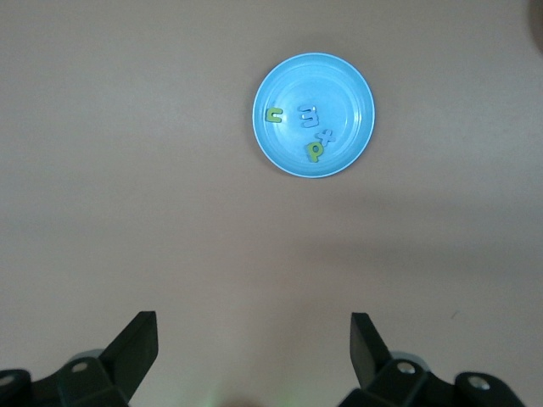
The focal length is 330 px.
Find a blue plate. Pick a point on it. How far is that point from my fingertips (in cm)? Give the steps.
Where the fingertips would meet: pixel (253, 331), depth ≈ 16.4 cm
Blue plate: pixel (314, 108), depth ≈ 55.2 cm
Forward = object depth − fingertip depth = 55.2 − 16.4 = 38.8 cm
Right of the fingertips ≈ 7.8 cm
Down from the fingertips ≈ -22.9 cm
Distance = √(forward² + right² + down²) = √(38.8² + 7.8² + (-22.9)²) = 45.7 cm
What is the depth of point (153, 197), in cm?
59.5
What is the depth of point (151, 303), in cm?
63.3
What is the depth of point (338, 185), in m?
0.580
